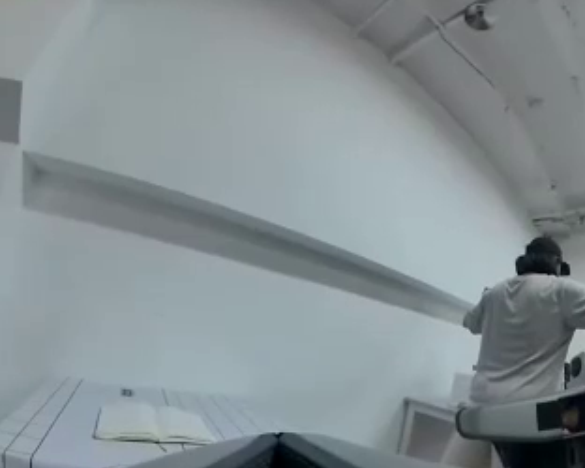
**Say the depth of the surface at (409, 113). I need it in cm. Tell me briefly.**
192.9 cm, roughly.

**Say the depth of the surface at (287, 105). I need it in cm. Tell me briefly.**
131.7 cm, roughly.

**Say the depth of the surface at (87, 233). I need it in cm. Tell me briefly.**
88.4 cm, roughly.

